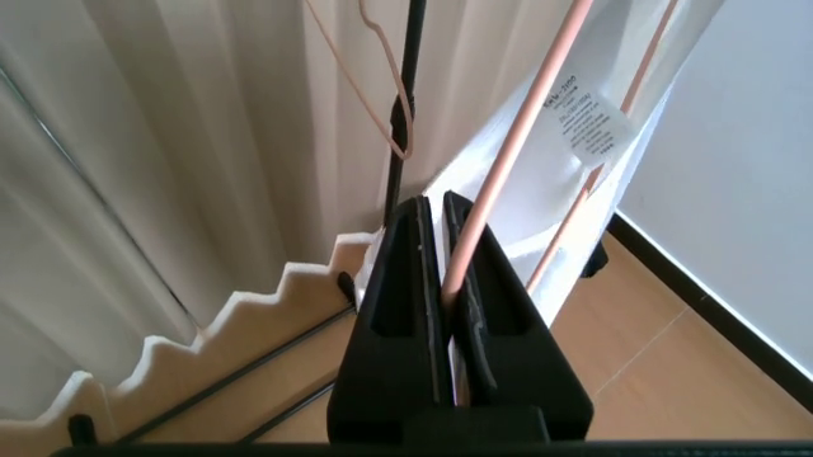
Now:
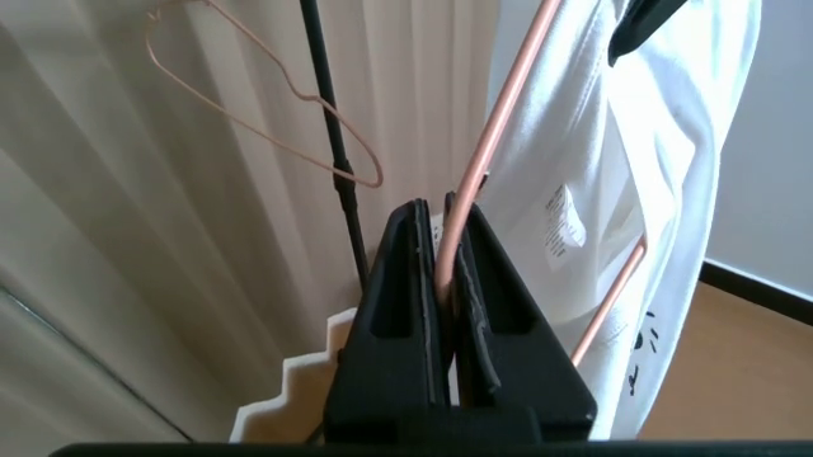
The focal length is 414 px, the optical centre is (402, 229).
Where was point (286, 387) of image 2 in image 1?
[282, 288]
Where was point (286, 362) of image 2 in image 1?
[288, 265]
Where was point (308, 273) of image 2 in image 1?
[333, 190]
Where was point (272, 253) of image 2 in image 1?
[305, 159]
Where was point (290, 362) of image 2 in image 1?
[292, 266]
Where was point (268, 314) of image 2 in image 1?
[284, 216]
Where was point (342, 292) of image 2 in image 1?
[359, 217]
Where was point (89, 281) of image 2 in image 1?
[119, 133]
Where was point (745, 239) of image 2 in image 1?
[784, 303]
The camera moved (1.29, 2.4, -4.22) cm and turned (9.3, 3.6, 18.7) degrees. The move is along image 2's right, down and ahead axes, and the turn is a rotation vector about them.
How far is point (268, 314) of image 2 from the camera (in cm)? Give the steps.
In image 1: (284, 216)
Lens distortion: small
With the camera's turn undone = (284, 216) rotated by (-9.3, -3.6, -18.7) degrees = (267, 327)
Parallax in y = 327 - 314 = 13 px
Pixels from centre = 327 - 229 = 98 px
Depth = (focal length · move down - pixels from centre · move ahead) / parallax = (414 · 2.4 - 98 · (-4.22)) / 13 = (993.6 - (-413.56)) / 13 = 1407.16 / 13 = 108.2 cm
